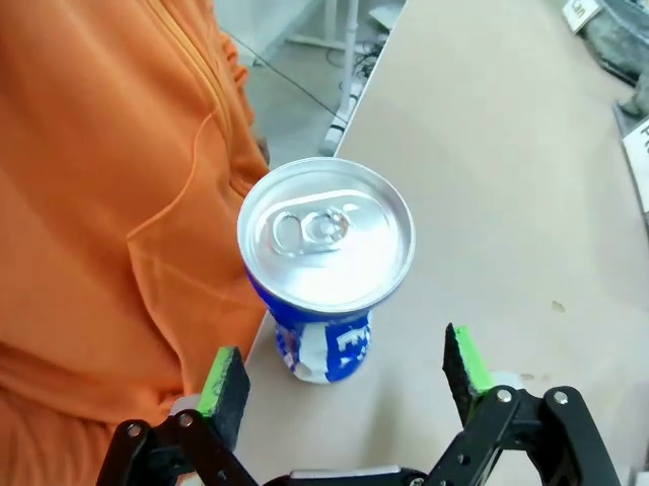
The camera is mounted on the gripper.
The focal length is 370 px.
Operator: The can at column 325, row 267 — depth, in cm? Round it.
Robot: 10
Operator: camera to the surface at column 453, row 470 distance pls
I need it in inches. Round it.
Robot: 3
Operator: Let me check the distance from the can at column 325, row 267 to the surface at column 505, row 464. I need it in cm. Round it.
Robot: 18
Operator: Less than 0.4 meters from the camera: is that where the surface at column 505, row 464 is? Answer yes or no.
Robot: Yes.
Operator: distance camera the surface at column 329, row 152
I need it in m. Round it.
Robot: 1.43
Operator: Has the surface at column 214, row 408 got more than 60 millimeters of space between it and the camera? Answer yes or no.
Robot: Yes.
